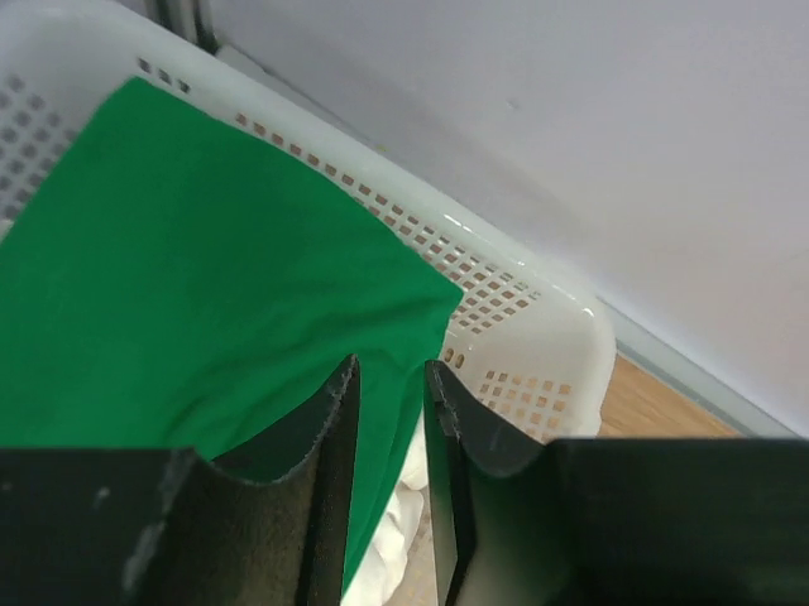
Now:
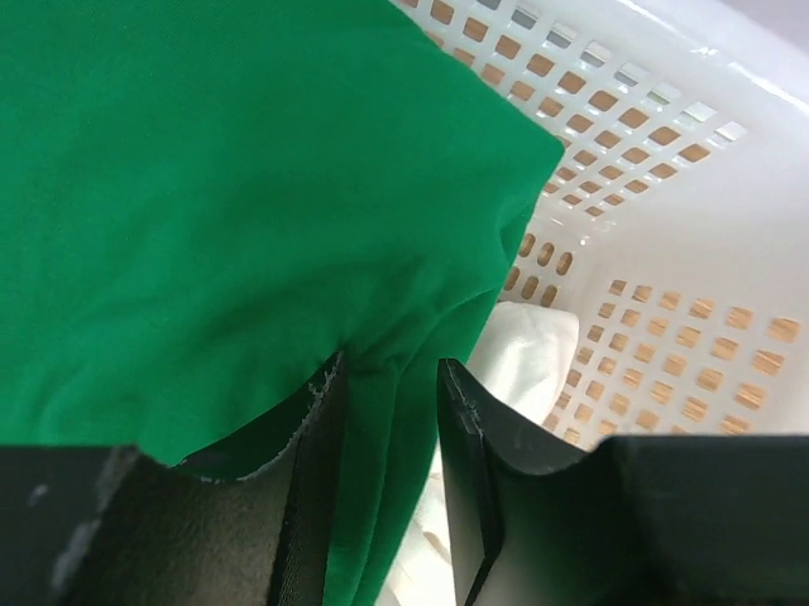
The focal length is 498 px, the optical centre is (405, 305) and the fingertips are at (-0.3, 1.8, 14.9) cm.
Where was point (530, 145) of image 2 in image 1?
[446, 290]
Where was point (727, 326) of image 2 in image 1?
[542, 390]
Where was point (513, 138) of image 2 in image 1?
[437, 291]
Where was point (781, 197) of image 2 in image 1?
[559, 327]
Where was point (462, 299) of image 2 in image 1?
[418, 363]
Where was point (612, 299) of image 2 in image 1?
[487, 382]
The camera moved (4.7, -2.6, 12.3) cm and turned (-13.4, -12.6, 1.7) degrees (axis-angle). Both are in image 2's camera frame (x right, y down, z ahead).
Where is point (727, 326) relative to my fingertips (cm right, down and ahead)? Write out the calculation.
In image 1: (542, 390)
Lens distortion: small
Corrected for the turn = (542, 390) rotated by (13.4, 12.6, -1.7) degrees = (668, 268)
Disparity in x = 668 - 727 = -59 px
Pixels from centre = 668 - 405 = 263 px
Depth = (focal length * move right - pixels from centre * move ahead) / disparity = (498 * 4.7 - 263 * 12.3) / (-59) = (2340.6 - 3234.9) / (-59) = -894.3 / (-59) = 15.2 cm
Right of the camera = (x - centre x) * depth / focal length = (727 - 405) * 15.2 / 498 = 9.8 cm
Down from the camera = (y - centre y) * depth / focal length = (326 - 305) * 15.2 / 498 = 0.6 cm
From the fingertips = (right, down, depth) - fingertips = (9.8, 0.6, 15.2) - (-0.3, 1.8, 14.9) = (10.1, -1.2, 0.3) cm
Between the fingers? no
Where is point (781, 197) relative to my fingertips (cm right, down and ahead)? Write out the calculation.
In image 1: (559, 327)
Lens distortion: small
Corrected for the turn = (559, 327) rotated by (13.4, 12.6, -1.7) degrees = (694, 198)
Disparity in x = 694 - 781 = -87 px
Pixels from centre = 694 - 405 = 289 px
Depth = (focal length * move right - pixels from centre * move ahead) / disparity = (498 * 4.7 - 289 * 12.3) / (-87) = (2340.6 - 3554.7) / (-87) = -1214.1 / (-87) = 14.0 cm
Right of the camera: about 10.8 cm
Down from the camera: about -3.1 cm
From the fingertips = (right, down, depth) - fingertips = (10.8, -3.1, 14.0) - (-0.3, 1.8, 14.9) = (11.1, -4.9, -0.9) cm
Between the fingers? no
